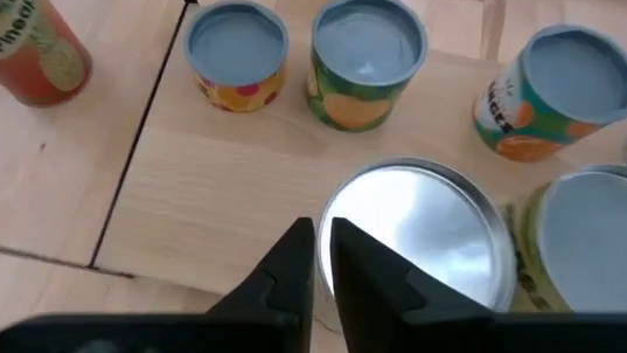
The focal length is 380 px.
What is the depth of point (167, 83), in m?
0.256
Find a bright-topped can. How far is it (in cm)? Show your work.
Location: (565, 90)
Opposite edges: (528, 43), (576, 139)
Apparent span = sqrt((576 - 528)^2 + (139 - 43)^2) = 107 px
Real span: about 6.0 cm
Depth = focal length * real span / apparent span = 380 * 6.0 / 107 = 21.3 cm
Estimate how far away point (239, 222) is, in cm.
22.7
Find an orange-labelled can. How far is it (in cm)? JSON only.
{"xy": [5, 26], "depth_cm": 22.4}
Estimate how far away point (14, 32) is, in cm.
23.1
